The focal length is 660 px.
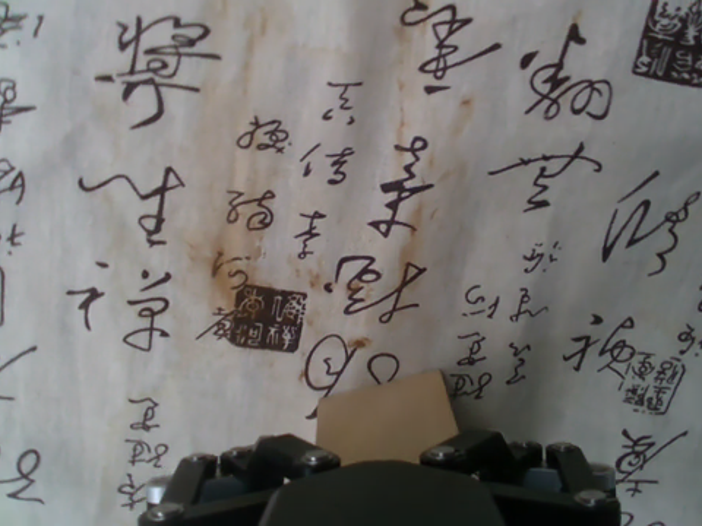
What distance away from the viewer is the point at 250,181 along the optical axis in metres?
0.269

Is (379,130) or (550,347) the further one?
(550,347)

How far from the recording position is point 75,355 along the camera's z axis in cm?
29.3

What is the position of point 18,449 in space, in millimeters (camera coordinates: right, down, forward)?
(-148, 83, 306)

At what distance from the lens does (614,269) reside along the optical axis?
11.30 inches

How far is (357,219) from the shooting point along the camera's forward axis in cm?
27.6

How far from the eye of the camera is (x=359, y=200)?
273 mm

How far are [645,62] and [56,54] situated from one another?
0.735ft

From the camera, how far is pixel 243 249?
10.98 inches

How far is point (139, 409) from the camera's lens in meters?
0.302

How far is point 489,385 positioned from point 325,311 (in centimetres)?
8.5

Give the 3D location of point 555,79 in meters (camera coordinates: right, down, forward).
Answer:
(0.080, -0.072, 0.255)

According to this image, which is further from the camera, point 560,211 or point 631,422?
point 631,422

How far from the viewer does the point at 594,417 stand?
12.32 inches

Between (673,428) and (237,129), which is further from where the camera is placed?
(673,428)

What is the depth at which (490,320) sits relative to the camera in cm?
29.4

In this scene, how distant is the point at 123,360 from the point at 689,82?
0.262 m

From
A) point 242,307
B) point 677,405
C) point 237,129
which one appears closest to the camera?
point 237,129

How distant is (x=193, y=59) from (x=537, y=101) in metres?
0.133

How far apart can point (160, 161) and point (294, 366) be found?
0.344 feet

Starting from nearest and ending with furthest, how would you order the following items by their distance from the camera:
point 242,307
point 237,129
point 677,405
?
point 237,129
point 242,307
point 677,405

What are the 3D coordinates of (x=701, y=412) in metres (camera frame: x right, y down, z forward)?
(0.171, 0.073, 0.315)

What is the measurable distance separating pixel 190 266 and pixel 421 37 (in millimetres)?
132
